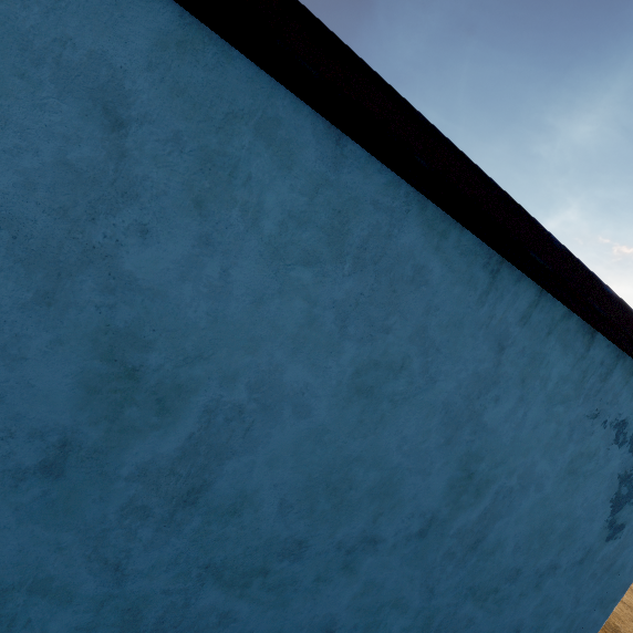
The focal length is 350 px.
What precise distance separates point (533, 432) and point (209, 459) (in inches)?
98.7

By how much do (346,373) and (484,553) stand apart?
2.43 meters

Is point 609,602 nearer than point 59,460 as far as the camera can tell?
No

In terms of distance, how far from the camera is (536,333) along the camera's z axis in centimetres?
250

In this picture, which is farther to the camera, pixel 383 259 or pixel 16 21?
pixel 383 259

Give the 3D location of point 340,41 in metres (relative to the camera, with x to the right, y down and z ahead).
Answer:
(0.10, -1.15, 1.47)

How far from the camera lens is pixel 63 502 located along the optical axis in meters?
1.75

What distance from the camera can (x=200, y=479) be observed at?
6.43ft

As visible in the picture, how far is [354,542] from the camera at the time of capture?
2.51 metres

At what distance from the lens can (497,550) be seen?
3.16 metres

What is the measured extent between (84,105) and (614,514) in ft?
18.1

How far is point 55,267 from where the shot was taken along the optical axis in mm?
1456

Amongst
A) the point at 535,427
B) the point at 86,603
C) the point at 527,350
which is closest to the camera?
the point at 86,603

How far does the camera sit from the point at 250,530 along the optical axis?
217cm

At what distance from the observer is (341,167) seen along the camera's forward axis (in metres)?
1.71

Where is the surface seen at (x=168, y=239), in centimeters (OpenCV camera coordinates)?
(-64, -34, 156)

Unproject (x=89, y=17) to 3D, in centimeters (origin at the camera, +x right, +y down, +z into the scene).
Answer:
(-80, -106, 127)

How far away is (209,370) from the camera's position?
1.79 metres

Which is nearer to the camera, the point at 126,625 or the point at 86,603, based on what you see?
the point at 86,603

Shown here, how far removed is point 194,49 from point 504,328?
231 cm

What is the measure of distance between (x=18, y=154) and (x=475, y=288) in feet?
7.54

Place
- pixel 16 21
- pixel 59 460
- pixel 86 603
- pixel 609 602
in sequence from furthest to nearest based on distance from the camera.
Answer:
pixel 609 602, pixel 86 603, pixel 59 460, pixel 16 21

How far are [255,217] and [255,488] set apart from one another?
154 cm
